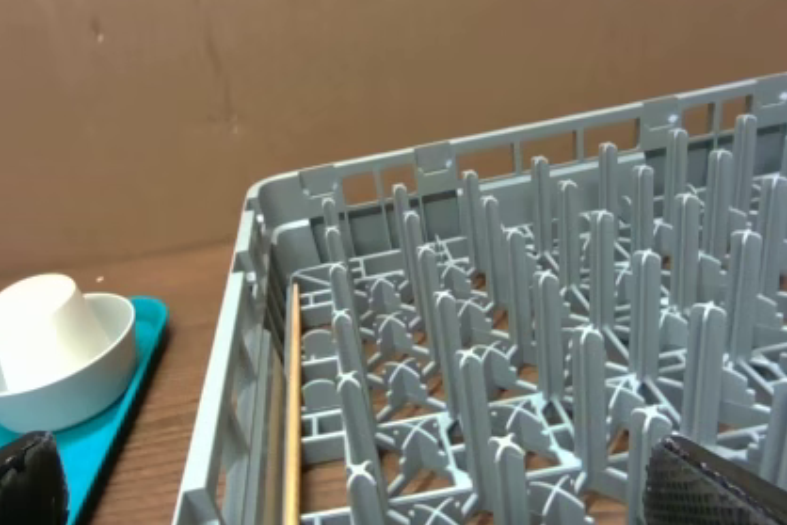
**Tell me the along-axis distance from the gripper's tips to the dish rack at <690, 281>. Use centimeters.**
26.1

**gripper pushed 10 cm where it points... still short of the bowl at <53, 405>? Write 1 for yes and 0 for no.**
1

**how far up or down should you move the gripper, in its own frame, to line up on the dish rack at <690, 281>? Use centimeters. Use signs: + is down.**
10.5

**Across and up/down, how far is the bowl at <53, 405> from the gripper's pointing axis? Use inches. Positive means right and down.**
-7.6, 7.3

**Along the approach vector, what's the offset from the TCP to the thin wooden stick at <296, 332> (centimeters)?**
29.8

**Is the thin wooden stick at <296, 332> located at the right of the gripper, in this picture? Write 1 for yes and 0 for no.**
0

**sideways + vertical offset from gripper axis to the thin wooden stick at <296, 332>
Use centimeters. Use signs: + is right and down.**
-4.2, 16.6

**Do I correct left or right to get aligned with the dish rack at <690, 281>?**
right

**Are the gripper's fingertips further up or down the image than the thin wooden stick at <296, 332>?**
down

